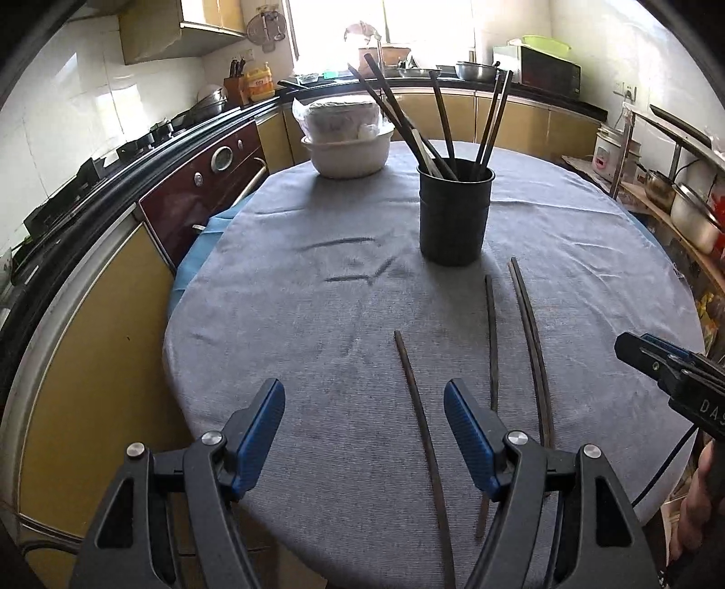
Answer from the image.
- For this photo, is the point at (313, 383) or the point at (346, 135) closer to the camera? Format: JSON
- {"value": "point at (313, 383)"}
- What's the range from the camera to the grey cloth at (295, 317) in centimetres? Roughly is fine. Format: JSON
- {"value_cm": 27}
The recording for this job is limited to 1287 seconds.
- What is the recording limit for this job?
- The recording limit is 1287 seconds.
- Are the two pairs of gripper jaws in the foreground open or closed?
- Open
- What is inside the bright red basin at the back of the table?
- The basin is white, not red.
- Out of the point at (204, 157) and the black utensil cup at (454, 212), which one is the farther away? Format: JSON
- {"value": "point at (204, 157)"}
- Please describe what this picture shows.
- The picture shows a kitchen with a cloth-covered table on which dark sticks lie beside a container holding more sticks, with gripper jaws in the foreground.
